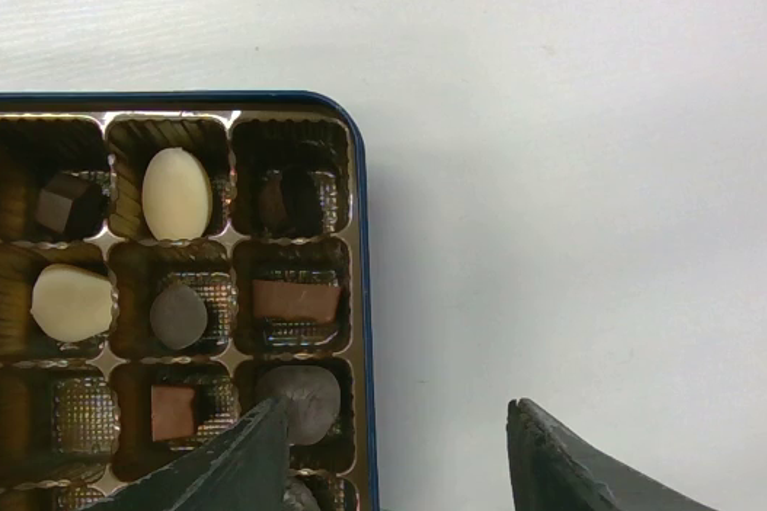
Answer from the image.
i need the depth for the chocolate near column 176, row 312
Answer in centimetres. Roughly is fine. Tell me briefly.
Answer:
Estimated at 25 cm.
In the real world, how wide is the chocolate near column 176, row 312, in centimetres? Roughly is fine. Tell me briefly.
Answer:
About 2 cm.
